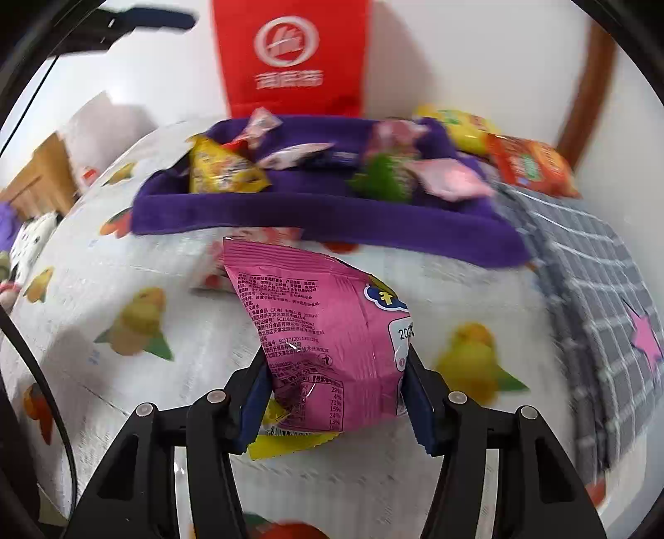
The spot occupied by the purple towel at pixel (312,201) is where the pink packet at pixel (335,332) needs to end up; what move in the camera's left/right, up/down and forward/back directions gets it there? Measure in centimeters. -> Left 1.8 cm, up 7.8 cm and forward 8.7 cm
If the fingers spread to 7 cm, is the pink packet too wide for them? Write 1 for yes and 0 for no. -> 0
